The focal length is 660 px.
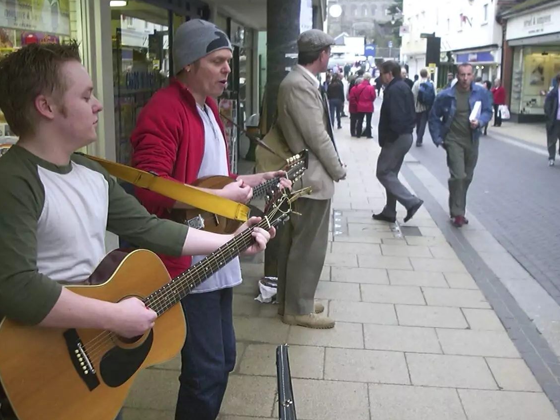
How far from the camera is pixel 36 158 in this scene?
179 centimetres

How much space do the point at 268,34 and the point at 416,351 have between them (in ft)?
9.30

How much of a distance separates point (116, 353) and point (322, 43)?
9.95 feet

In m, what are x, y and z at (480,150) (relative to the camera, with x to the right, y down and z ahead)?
(5.25, -1.55, 17.43)

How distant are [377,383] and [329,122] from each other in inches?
71.2

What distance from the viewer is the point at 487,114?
25.6 feet

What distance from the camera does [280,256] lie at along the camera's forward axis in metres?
4.83

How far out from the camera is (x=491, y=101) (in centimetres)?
795

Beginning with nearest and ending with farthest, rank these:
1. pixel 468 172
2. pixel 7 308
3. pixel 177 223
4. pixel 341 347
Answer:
pixel 7 308, pixel 177 223, pixel 341 347, pixel 468 172

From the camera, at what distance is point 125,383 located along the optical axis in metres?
2.03

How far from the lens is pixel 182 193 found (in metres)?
2.41

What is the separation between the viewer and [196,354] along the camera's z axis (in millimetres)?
2652

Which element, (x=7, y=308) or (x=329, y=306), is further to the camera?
(x=329, y=306)

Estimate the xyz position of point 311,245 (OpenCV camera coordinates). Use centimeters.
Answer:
(22, 25, 465)

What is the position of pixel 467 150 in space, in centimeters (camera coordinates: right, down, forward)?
(228, -72, 811)

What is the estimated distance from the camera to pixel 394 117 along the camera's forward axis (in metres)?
8.12

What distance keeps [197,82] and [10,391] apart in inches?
57.4

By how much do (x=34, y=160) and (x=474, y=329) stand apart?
3858 millimetres

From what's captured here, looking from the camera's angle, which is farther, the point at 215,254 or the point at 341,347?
the point at 341,347

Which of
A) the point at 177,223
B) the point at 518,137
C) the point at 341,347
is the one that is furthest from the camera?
the point at 518,137

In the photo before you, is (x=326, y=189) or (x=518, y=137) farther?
(x=518, y=137)

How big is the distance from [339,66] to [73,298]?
45210 millimetres

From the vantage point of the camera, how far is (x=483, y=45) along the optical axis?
105 feet
